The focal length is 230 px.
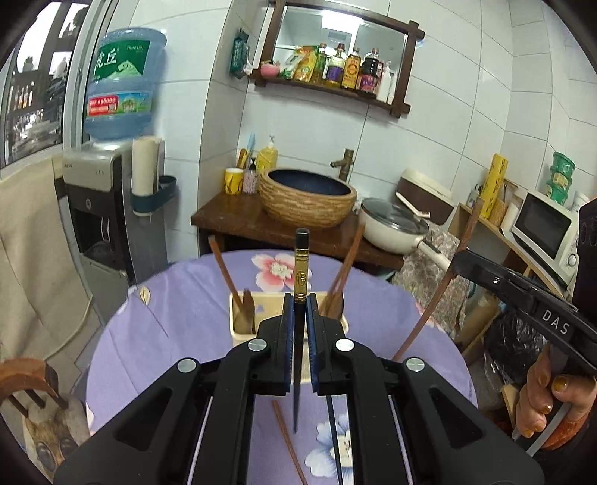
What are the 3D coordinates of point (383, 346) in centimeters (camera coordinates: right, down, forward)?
(17.7, 21.9, 41.8)

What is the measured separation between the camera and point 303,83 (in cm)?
82.3

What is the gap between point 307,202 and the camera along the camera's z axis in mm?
732

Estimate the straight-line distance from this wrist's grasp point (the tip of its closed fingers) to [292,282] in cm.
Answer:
42.6

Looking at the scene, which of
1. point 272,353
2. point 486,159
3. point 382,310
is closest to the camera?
point 272,353

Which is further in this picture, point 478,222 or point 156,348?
point 478,222

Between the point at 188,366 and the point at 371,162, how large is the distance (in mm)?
1158

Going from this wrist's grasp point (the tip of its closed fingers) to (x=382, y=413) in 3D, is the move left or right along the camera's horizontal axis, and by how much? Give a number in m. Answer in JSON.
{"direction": "right", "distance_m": 0.023}

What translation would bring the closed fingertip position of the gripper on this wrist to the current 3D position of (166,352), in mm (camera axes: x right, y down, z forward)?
(-224, 155, 181)

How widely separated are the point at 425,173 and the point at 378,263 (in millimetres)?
645

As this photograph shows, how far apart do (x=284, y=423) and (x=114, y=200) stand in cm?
68.8

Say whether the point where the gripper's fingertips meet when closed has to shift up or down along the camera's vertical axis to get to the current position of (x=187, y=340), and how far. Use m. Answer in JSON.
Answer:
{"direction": "down", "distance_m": 0.141}

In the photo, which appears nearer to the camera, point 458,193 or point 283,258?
point 283,258

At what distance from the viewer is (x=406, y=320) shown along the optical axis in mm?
484

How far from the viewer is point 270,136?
97.6 cm

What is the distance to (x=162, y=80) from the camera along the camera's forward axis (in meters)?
0.565

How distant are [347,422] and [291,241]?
1.877 ft

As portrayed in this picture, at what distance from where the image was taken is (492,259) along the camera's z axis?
943 mm

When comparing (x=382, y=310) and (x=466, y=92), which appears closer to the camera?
(x=382, y=310)

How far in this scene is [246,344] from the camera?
7.9 centimetres

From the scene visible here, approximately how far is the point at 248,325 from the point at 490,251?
1355mm

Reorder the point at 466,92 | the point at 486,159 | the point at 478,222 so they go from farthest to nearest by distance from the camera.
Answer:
the point at 478,222, the point at 486,159, the point at 466,92

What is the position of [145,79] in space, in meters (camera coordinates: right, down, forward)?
(-0.472, -0.501, 0.456)

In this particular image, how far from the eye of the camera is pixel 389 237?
73.5 centimetres

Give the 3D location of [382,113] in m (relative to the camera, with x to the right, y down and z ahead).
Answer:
(0.407, -0.614, 0.934)

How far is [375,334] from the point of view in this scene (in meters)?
0.445

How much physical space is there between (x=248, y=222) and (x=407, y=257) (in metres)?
0.594
